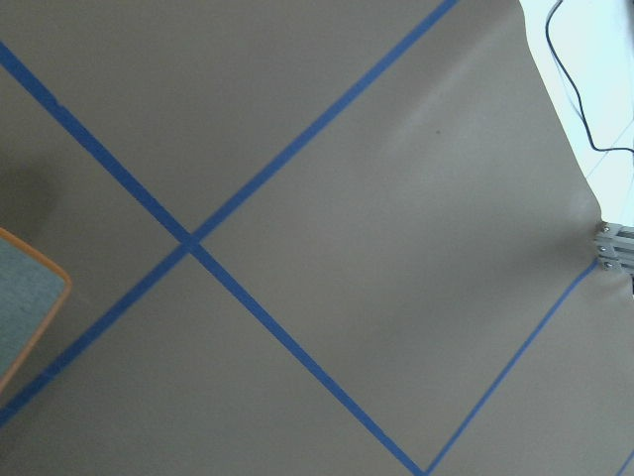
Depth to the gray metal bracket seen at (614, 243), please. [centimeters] 56.3 cm.
